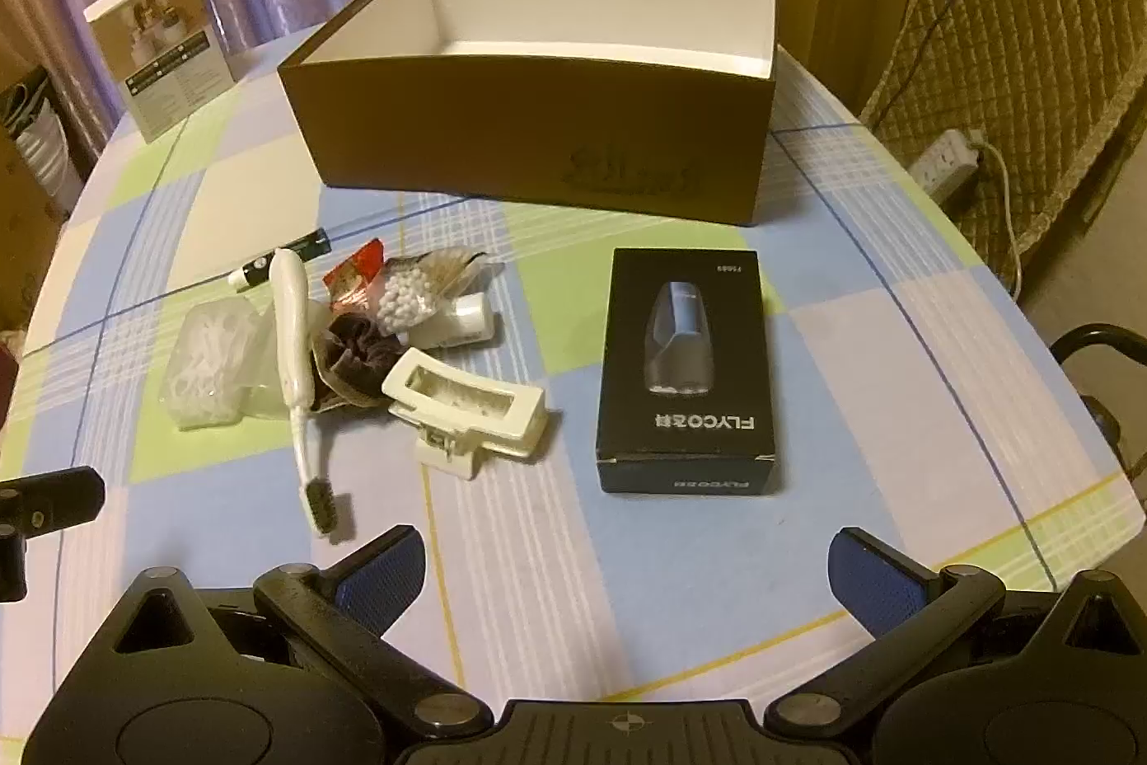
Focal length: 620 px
Operator: Which is closer: the quilted chair, the black shaver box?
Robot: black shaver box
Operator: Planning a pinch grasp on the black shaver box: how wide is it (centimeters)?
Robot: 7.8
